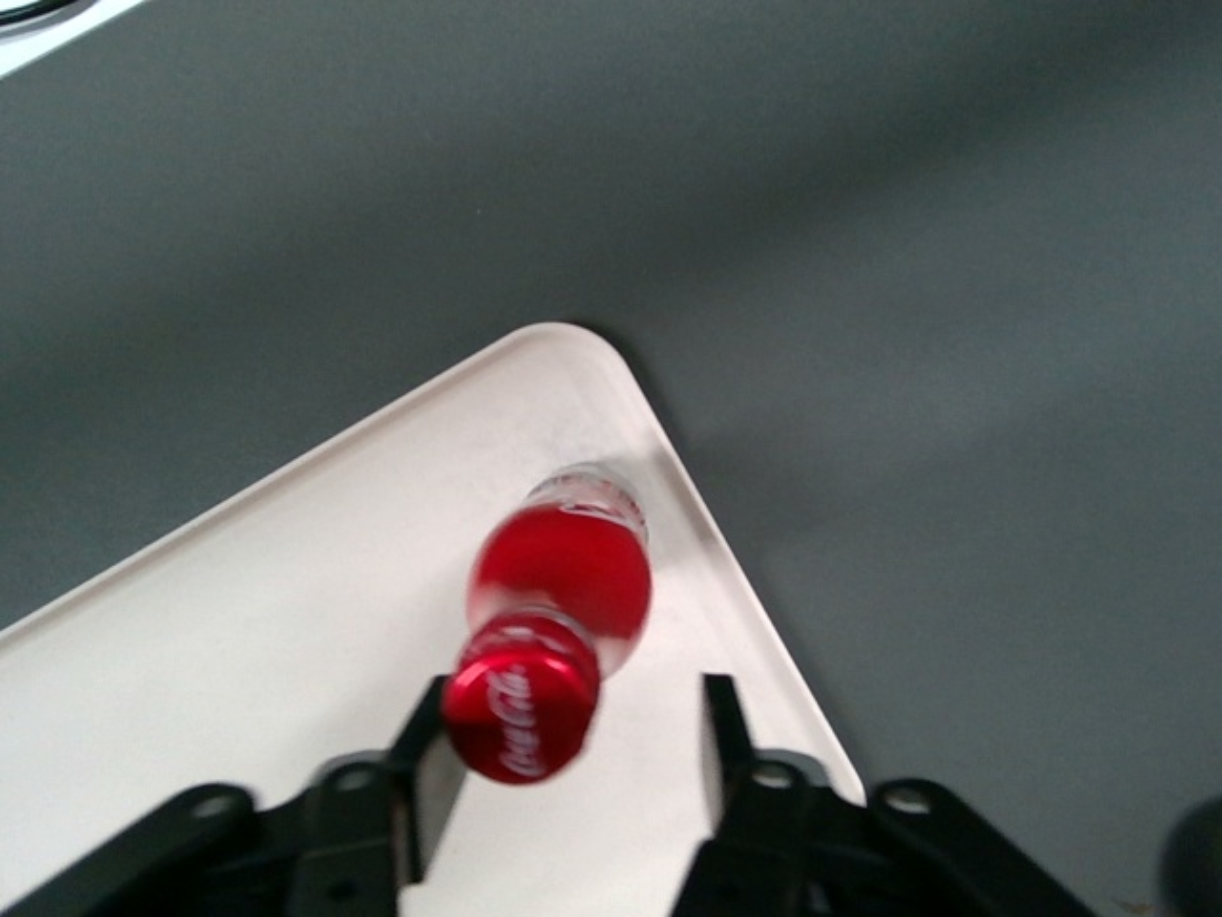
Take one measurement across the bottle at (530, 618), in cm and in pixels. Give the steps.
Actual span ≈ 4.5 cm
Opposite edges: (467, 605), (636, 642)
Span in pixels = √((636 - 467)² + (642 - 605)²) = 173 px
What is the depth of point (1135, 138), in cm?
29.8
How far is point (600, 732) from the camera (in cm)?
31.4
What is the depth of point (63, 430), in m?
0.30
